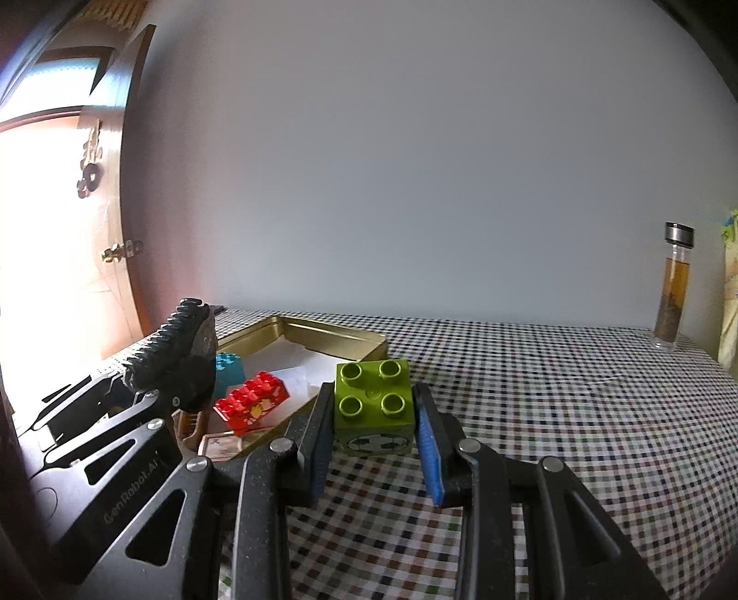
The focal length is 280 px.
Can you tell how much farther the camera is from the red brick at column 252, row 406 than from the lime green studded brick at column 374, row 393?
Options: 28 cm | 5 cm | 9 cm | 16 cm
9 cm

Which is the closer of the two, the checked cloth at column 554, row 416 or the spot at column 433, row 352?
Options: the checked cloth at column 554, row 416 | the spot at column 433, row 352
the checked cloth at column 554, row 416

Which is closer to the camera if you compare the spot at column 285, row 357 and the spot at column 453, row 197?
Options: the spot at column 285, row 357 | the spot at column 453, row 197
the spot at column 285, row 357

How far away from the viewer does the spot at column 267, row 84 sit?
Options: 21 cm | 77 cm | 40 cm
40 cm

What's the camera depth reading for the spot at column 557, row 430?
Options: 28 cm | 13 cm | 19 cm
19 cm

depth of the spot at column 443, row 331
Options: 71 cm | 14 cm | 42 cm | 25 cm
42 cm

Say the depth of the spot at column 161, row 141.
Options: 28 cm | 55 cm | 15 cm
55 cm

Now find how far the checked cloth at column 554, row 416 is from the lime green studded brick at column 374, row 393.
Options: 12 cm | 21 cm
21 cm

